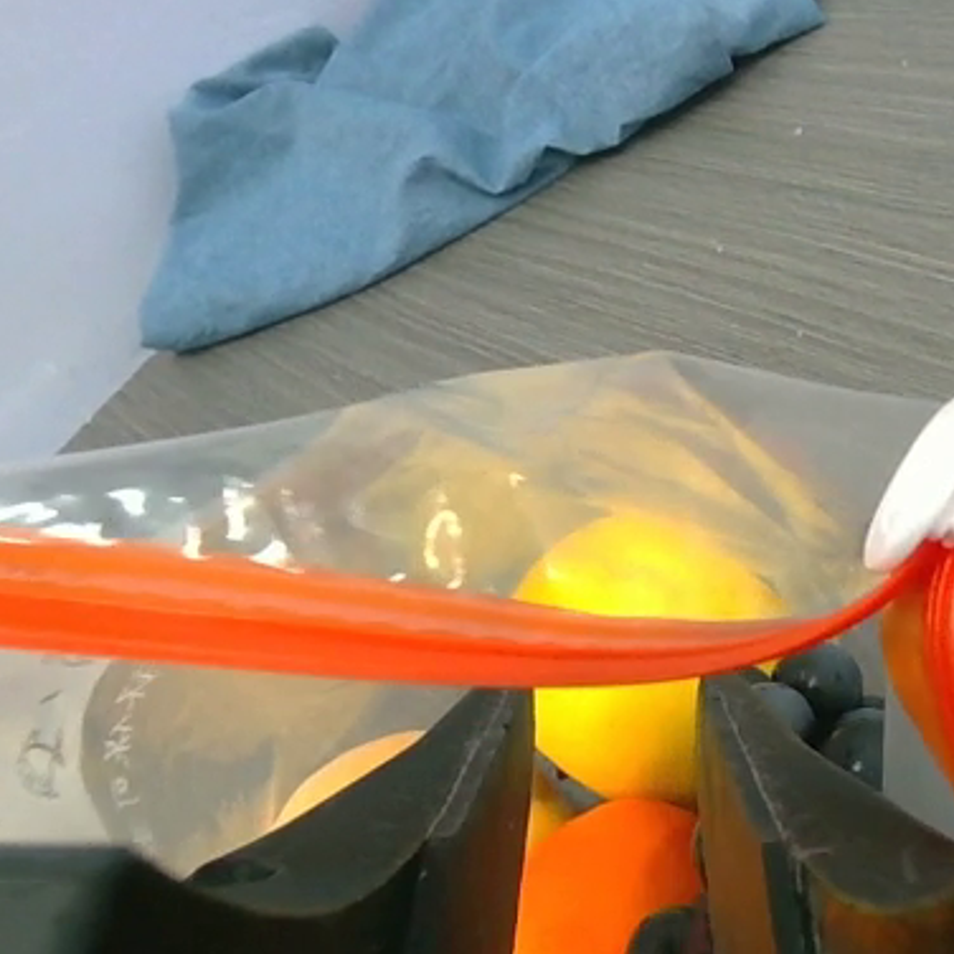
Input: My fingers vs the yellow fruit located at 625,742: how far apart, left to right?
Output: 0.2 centimeters to the right
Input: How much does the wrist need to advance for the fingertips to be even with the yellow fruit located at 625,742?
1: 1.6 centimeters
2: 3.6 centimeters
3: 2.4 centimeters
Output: 2
